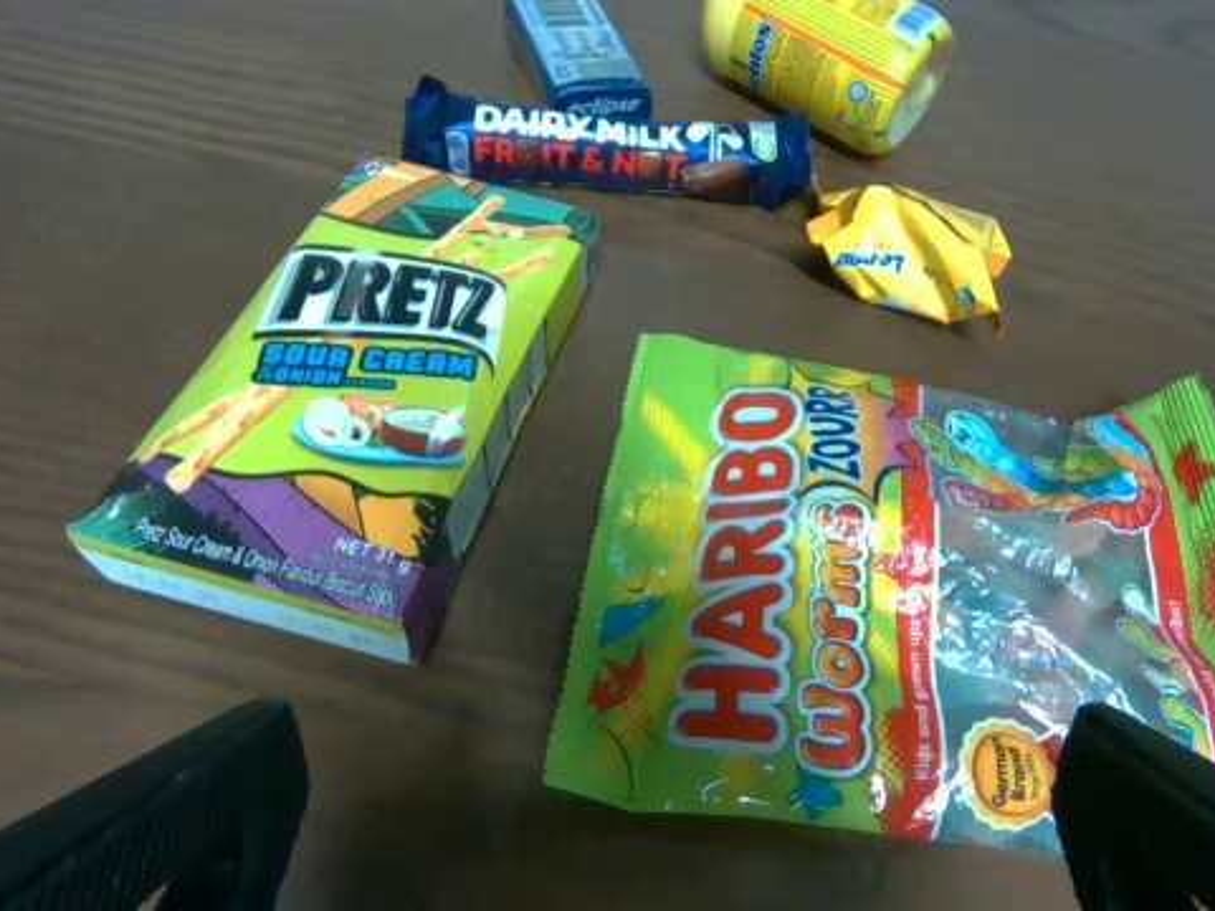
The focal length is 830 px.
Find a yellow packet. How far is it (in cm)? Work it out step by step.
Position in the image: (917, 251)
Edges: (811, 223), (994, 275)
Size in pixels = √((994 − 811)² + (275 − 223)²) = 190 px
Physical size ≈ 6.4 cm
Depth = focal length × physical size ÷ size in pixels = 830 × 6.4 ÷ 190 = 28.0 cm
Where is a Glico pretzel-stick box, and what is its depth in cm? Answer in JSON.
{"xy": [289, 509], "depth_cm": 18.5}
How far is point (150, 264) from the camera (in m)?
0.260
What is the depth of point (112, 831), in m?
0.065
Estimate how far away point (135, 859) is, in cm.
6.8
